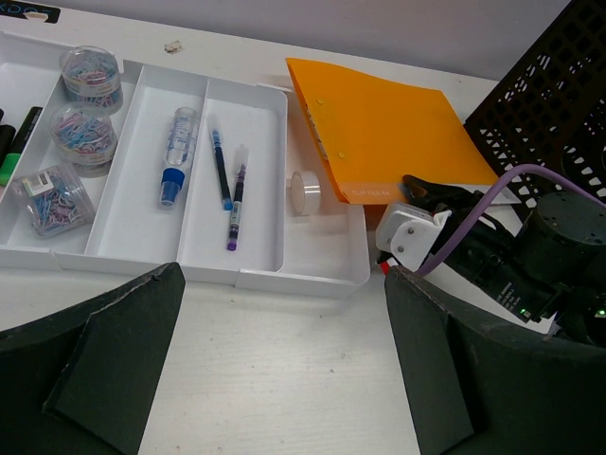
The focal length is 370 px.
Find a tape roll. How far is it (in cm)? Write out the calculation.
Pixel: (306, 194)
Opposite edges: (305, 172), (305, 214)
Apparent size = 214 - 172 = 42 px
Real size ~ 4.8 cm
Depth = focal length * real size / apparent size = 370 * 4.8 / 42 = 42.3 cm
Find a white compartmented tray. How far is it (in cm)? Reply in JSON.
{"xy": [314, 255], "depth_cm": 42.6}
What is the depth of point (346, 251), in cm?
43.8
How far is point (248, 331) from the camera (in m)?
0.367
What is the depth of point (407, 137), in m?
0.514
